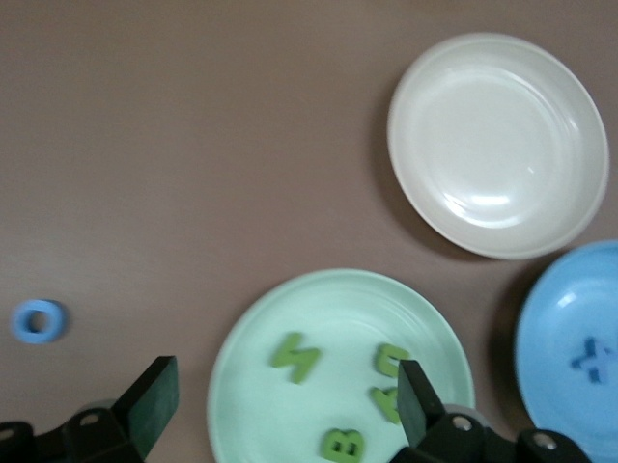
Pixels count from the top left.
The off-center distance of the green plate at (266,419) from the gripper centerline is 2.4 cm left.
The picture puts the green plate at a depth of 28.3 cm.
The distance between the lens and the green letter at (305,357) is 29.1 cm.
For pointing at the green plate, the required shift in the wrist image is down.
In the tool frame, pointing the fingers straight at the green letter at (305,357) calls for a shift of 0.5 cm right and 4.4 cm down.
